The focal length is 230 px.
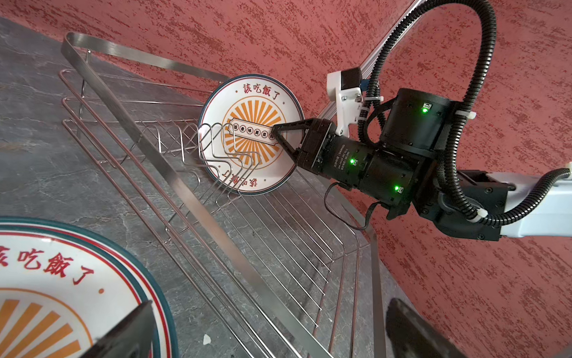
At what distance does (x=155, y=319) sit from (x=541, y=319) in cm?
80.7

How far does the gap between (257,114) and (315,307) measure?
0.299 metres

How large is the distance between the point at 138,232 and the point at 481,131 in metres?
0.821

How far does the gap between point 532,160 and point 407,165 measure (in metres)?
0.559

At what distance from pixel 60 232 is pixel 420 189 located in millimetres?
344

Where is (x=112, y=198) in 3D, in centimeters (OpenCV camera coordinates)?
(-19.8, 2.1, 25.2)

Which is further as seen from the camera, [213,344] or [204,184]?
[204,184]

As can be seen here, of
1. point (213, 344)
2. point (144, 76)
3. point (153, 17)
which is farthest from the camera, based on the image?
point (144, 76)

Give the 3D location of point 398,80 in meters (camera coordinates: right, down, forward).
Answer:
(0.366, -0.304, 0.803)

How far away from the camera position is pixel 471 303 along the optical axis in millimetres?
641

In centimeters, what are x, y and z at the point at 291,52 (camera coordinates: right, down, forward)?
(1.1, -32.5, 64.6)

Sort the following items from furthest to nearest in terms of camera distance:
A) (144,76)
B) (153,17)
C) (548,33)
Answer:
1. (548,33)
2. (144,76)
3. (153,17)

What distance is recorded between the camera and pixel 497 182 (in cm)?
26.3

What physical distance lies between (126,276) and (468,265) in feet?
2.562

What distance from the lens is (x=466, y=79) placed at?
697 millimetres

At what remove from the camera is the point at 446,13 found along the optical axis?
2.436ft

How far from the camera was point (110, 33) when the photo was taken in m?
0.411

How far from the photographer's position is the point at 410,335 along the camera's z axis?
83 mm

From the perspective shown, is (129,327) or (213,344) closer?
(129,327)

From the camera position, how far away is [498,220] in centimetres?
25.3

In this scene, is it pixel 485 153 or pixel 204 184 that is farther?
pixel 485 153

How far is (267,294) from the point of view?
0.173 meters

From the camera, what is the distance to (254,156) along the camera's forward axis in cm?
38.0
